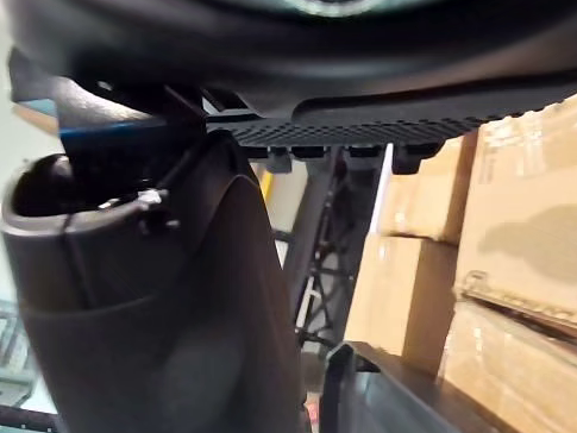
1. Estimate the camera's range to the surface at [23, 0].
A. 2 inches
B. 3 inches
A
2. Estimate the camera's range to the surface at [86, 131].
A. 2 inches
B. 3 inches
A
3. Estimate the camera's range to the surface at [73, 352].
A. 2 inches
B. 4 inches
A
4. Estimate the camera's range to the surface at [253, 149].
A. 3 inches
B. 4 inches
B
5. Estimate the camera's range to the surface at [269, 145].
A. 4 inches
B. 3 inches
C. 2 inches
A
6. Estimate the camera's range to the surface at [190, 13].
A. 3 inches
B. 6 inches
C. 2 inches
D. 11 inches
C
